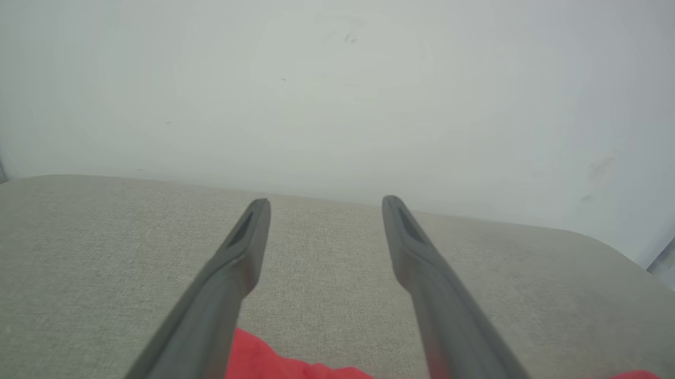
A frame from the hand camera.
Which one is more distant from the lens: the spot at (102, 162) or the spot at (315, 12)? the spot at (102, 162)
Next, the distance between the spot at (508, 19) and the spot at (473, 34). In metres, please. approx. 0.076m
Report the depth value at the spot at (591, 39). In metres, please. approx. 0.565m
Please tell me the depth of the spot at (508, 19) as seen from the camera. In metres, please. approx. 0.529m
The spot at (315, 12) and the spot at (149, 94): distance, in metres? approx. 0.342m
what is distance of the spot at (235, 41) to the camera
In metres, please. approx. 0.495m
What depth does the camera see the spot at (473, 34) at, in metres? approx. 0.534m
